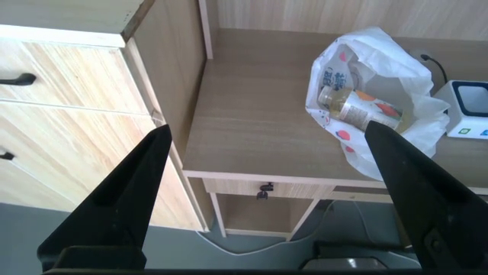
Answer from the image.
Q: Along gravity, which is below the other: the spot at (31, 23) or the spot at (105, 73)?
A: spot at (105, 73)
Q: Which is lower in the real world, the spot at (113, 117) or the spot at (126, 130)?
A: spot at (126, 130)
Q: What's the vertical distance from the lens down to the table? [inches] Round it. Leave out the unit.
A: 17
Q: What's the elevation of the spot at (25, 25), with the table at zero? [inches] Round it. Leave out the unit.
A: 10
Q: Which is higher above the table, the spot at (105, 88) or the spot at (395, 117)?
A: spot at (105, 88)
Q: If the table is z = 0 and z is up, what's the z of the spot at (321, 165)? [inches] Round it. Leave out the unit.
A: 0
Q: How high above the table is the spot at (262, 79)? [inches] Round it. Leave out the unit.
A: 0
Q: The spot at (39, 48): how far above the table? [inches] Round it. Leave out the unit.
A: 9
